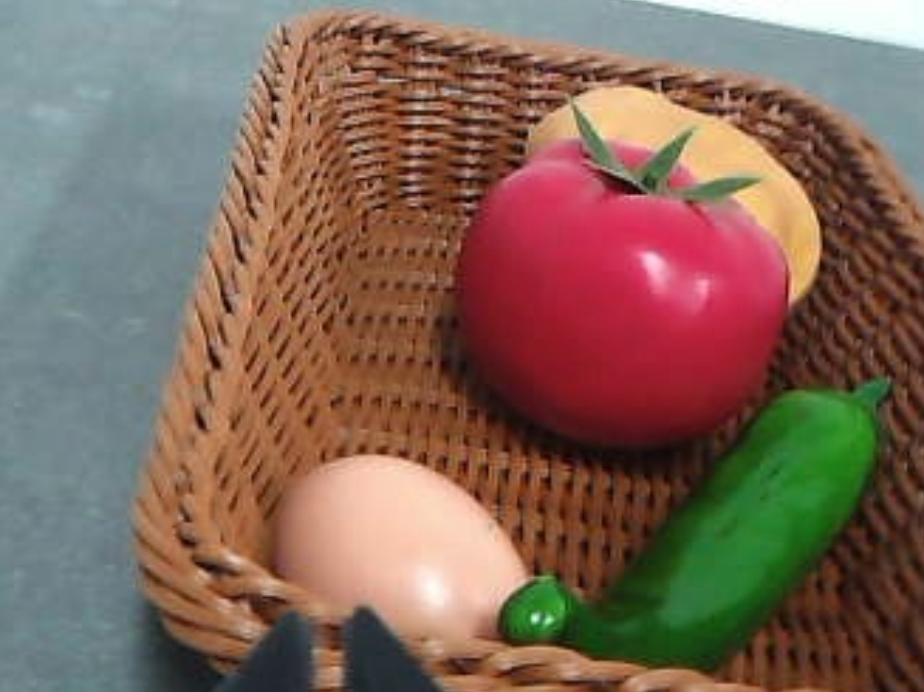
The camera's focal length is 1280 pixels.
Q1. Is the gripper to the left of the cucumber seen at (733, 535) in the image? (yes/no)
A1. yes

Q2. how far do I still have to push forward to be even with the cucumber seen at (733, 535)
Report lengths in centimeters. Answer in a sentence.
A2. Ignoring sideways offset, the cucumber seen at (733, 535) is ahead of the fingertips along the gripper's axis by 13.8cm.

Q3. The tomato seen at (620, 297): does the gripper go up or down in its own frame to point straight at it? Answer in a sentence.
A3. To aim directly at the tomato seen at (620, 297), the end effector must shift, in its own frame, down.

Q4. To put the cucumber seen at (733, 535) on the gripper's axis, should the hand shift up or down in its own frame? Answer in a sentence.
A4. To aim directly at the cucumber seen at (733, 535), the end effector must shift, in its own frame, down.

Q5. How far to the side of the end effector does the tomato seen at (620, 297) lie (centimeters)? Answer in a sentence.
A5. The sideways correction needed to align the end effector with the tomato seen at (620, 297) is 6.7cm to the right.

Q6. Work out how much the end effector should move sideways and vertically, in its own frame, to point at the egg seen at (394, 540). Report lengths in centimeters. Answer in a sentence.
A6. The in-plane displacement from the gripper axis to the egg seen at (394, 540) amounts to 1.1cm to the right and 4.9cm down.

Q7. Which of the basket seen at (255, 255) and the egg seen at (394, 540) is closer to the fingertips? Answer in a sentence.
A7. The fingertips lie closer to one of the egg seen at (394, 540) and the basket seen at (255, 255): the egg.

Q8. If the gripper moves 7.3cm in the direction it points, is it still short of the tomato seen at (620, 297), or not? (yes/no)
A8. yes

